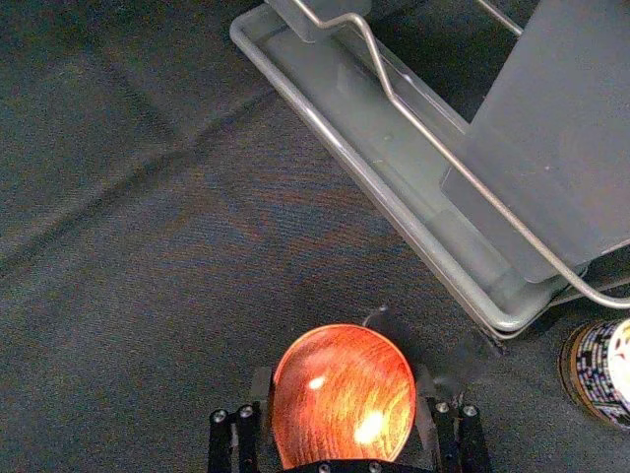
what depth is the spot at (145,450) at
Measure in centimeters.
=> 18.3 cm
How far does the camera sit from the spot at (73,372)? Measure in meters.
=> 0.194 m
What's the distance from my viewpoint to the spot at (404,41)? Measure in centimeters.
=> 24.8 cm
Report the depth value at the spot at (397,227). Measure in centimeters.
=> 20.6 cm
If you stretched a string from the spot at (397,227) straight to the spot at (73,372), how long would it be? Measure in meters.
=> 0.182 m
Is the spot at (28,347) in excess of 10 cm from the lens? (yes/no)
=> yes
